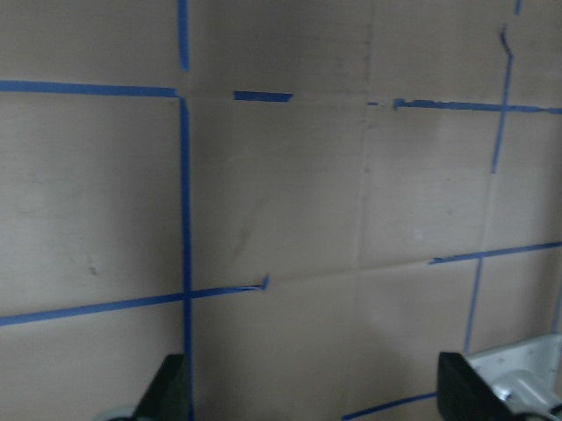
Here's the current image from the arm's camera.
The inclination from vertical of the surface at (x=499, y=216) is 90°.
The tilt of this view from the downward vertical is 26°.
